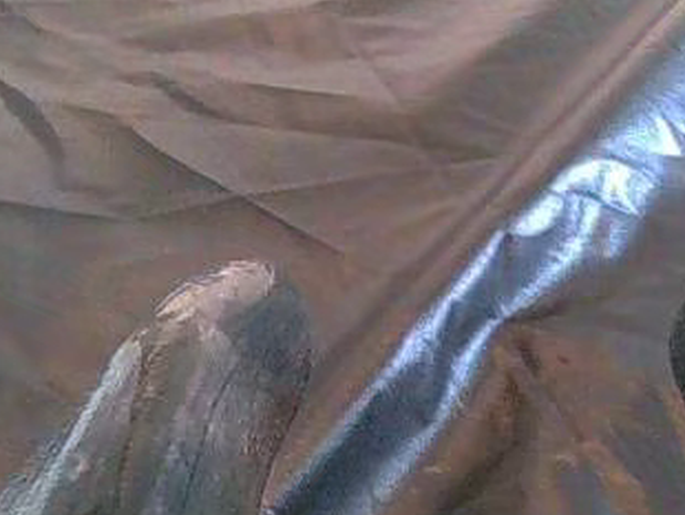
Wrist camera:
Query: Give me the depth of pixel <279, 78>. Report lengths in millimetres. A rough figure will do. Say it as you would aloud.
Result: Three hundred twenty-three millimetres
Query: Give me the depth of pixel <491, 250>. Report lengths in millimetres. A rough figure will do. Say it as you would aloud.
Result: Two hundred twenty-three millimetres
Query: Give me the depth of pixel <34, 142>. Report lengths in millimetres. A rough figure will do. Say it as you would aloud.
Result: Two hundred eighty-seven millimetres
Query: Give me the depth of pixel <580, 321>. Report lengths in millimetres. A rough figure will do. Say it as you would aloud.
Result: Two hundred thirteen millimetres
